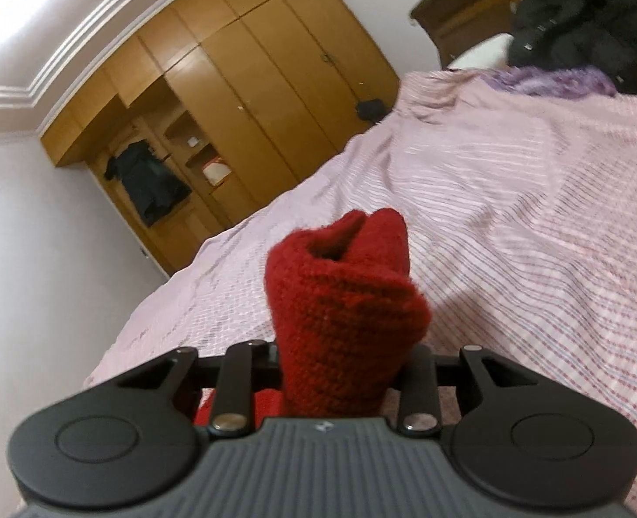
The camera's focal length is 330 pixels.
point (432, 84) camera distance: 873 millimetres
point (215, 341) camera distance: 532 millimetres
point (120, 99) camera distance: 2409 millimetres
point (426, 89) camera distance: 907 millimetres
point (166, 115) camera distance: 2893 millimetres
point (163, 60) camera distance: 2245 millimetres
